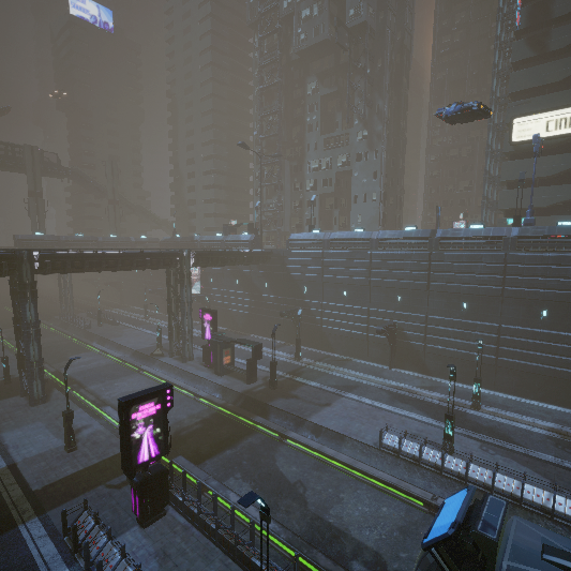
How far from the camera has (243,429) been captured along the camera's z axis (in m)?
25.2

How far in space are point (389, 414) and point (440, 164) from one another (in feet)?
190

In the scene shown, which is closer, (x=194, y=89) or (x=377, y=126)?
(x=377, y=126)

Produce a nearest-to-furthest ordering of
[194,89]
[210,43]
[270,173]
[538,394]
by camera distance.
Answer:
[538,394] → [270,173] → [210,43] → [194,89]

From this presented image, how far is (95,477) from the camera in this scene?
1807 cm

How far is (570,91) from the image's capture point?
34052 millimetres

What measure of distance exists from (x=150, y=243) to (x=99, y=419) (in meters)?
47.9

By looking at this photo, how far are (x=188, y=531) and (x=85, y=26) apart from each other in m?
105

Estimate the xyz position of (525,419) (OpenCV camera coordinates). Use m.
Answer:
(17.47, 9.79, 24.96)

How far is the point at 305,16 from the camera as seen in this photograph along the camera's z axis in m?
52.2

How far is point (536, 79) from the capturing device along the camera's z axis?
35.7m

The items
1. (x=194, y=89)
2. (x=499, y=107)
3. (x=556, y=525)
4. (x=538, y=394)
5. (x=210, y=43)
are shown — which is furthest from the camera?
(x=194, y=89)

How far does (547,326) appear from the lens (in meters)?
27.2

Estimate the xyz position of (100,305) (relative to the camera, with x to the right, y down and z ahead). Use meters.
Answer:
(-38.79, 4.33, 71.08)

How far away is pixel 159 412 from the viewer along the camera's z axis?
49.5 ft

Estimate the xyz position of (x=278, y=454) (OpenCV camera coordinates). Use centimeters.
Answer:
(-51, 1106, 2209)

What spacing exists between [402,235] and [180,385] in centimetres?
2587

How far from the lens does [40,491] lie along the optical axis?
16961mm

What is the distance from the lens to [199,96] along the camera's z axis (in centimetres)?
7367

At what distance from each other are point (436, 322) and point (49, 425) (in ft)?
106

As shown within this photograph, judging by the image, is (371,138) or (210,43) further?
(210,43)

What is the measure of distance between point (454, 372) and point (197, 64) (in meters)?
79.5

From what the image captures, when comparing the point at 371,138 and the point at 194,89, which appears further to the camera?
the point at 194,89
